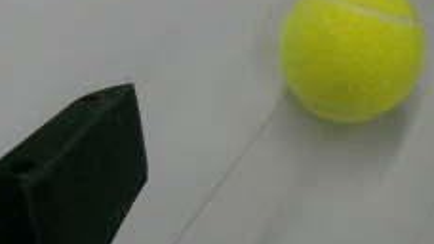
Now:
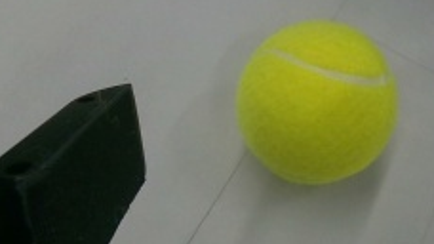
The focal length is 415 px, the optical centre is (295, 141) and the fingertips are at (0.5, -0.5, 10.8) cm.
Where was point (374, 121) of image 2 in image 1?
[403, 55]
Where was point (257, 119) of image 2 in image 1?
[299, 52]
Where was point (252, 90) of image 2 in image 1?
[295, 28]
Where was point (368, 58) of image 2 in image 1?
[399, 2]
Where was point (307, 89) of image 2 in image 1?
[345, 23]
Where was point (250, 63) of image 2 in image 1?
[294, 8]
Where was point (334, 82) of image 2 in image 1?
[369, 17]
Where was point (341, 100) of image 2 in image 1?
[375, 32]
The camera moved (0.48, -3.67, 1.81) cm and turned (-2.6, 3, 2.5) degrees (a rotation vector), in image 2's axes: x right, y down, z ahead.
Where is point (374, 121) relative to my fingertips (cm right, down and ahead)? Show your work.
Same point in image 1: (403, 55)
Lens distortion: small
Corrected for the turn = (403, 55) rotated by (2.6, -3, -2.5) degrees = (377, 32)
Parallax in y = 32 - 121 = -89 px
Pixels from centre = 32 - 141 = -109 px
Depth = (focal length × move down - pixels from centre × move ahead) / parallax = (415 × (-3.67) - (-109) × 1.81) / (-89) = (-1523.05 - (-197.29)) / (-89) = -1325.76 / (-89) = 14.9 cm
Right of the camera = (x - centre x) × depth / focal length = (374 - 295) × 14.9 / 415 = 2.8 cm
Down from the camera = (y - centre y) × depth / focal length = (121 - 141) × 14.9 / 415 = -0.7 cm
From the fingertips = (right, down, depth) - fingertips = (2.8, -0.7, 14.9) - (0.5, -0.5, 10.8) = (2.3, -0.2, 4.1) cm
Between the fingers? no
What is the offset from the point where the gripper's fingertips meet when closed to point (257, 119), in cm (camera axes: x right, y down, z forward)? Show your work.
Same point in image 1: (299, 52)
Lens distortion: small
Corrected for the turn = (299, 52) rotated by (2.6, -3, -2.5) degrees = (273, 32)
Parallax in y = 32 - 119 = -87 px
Pixels from centre = 32 - 141 = -109 px
Depth = (focal length × move down - pixels from centre × move ahead) / parallax = (415 × (-3.67) - (-109) × 1.81) / (-87) = (-1523.05 - (-197.29)) / (-87) = -1325.76 / (-87) = 15.2 cm
Right of the camera = (x - centre x) × depth / focal length = (257 - 295) × 15.2 / 415 = -1.4 cm
Down from the camera = (y - centre y) × depth / focal length = (119 - 141) × 15.2 / 415 = -0.8 cm
From the fingertips = (right, down, depth) - fingertips = (-1.4, -0.8, 15.2) - (0.5, -0.5, 10.8) = (-1.9, -0.3, 4.4) cm
Between the fingers? no
